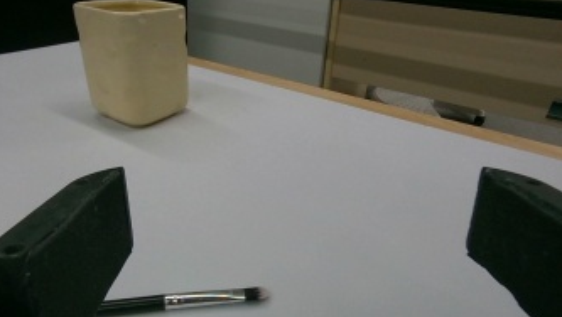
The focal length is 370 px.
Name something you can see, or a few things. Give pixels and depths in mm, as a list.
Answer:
- cup [134, 59]: 319 mm
- brush [188, 300]: 183 mm

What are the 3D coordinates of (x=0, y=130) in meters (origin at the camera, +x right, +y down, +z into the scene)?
(-0.264, -0.026, 0.332)

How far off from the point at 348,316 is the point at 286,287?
3.5cm

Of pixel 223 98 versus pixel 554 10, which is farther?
pixel 554 10

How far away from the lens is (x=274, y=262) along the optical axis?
0.215 meters

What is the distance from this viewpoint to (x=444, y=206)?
277 mm

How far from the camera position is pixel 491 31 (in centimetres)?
120.5

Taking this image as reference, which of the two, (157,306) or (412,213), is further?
(412,213)

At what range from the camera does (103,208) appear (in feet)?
0.261

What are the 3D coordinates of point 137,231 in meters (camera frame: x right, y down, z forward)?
(-0.091, 0.046, 0.228)

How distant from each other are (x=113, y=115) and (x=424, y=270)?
0.998 feet

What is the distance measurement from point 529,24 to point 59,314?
4.637ft

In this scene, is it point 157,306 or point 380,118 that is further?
point 380,118

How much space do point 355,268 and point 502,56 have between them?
1276mm

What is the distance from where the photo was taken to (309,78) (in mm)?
1604

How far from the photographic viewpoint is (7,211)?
0.765 ft

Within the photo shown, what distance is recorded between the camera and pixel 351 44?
1475 millimetres

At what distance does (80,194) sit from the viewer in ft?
0.248
